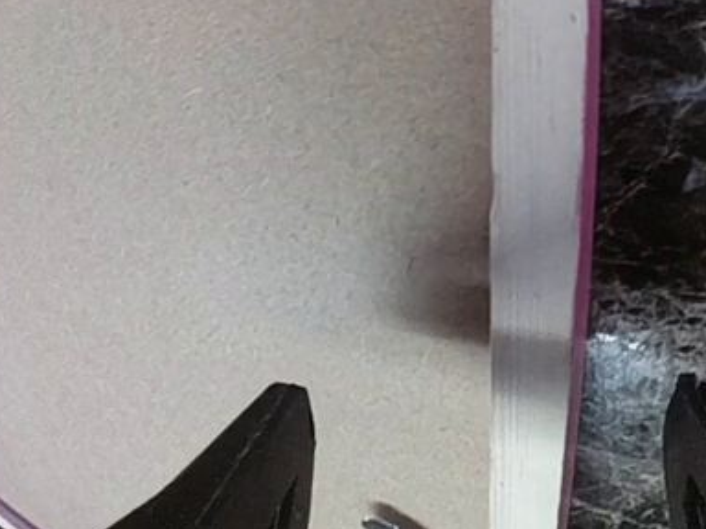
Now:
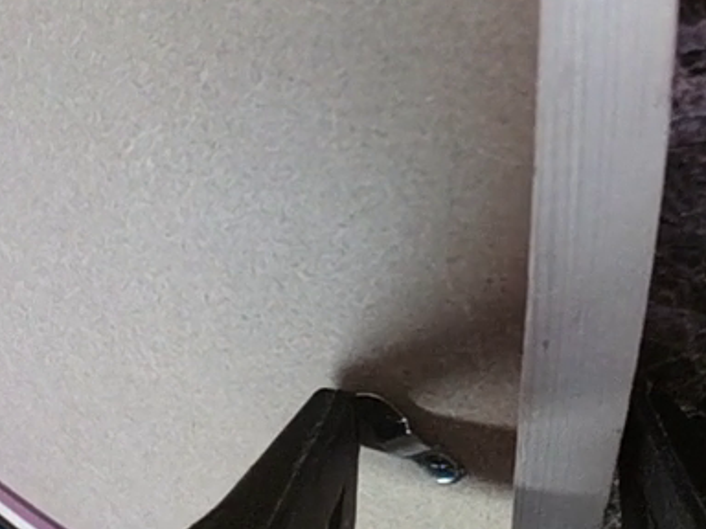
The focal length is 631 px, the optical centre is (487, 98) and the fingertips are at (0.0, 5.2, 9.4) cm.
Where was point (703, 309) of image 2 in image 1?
[623, 453]
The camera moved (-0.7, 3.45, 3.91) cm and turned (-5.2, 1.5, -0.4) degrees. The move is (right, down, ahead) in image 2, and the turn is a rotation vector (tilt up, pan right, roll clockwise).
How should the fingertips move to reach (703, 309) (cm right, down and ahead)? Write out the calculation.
Match in image 1: (623, 453)
Lens distortion: noticeable, but triangulation still works here
Without the rotation = (623, 453) rotated by (5.2, -1.5, 0.4) degrees = (598, 380)
Disparity in x = 598 - 703 = -105 px
Pixels from centre = 598 - 487 = 111 px
Depth = (focal length * move right - pixels from centre * move ahead) / disparity = (631 * (-0.7) - 111 * 3.91) / (-105) = (-441.7 - 434.01) / (-105) = -875.71 / (-105) = 8.3 cm
Right of the camera: about 3.1 cm
Down from the camera: about 3.0 cm
From the fingertips = (right, down, depth) - fingertips = (3.1, 3.0, 8.3) - (0.0, 5.2, 9.4) = (3.1, -2.2, -1.1) cm
Between the fingers? no
